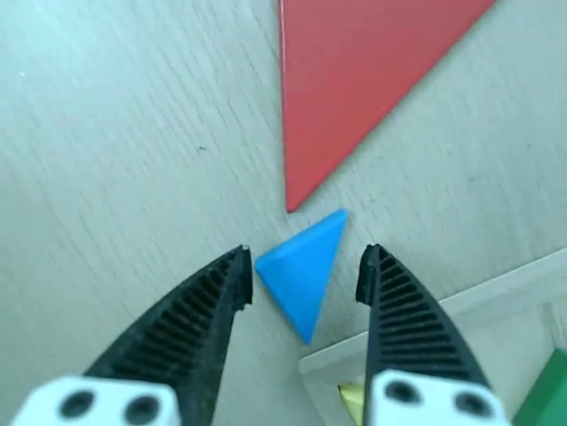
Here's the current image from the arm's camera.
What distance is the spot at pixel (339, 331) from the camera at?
~14 cm

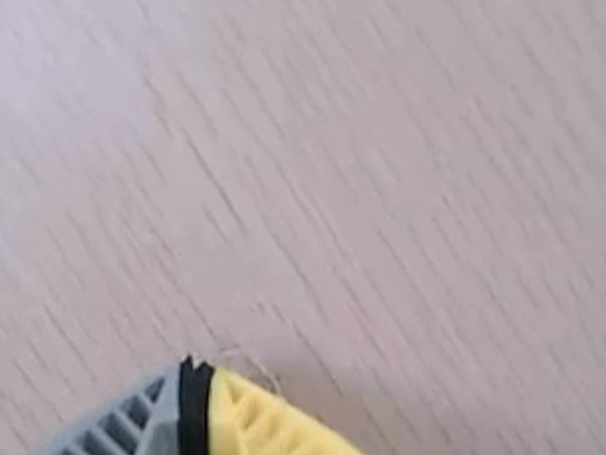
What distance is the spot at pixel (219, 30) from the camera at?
~13 cm

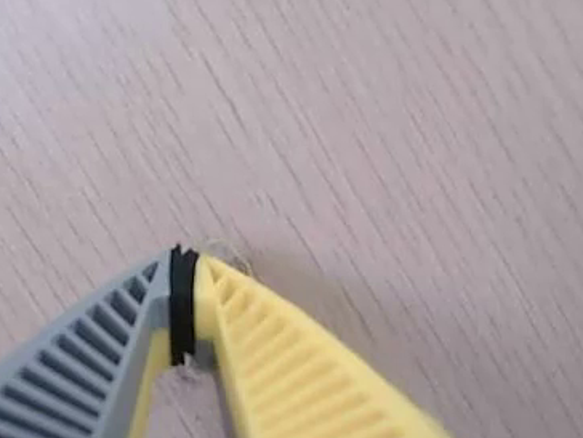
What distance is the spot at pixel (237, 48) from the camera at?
~13 cm

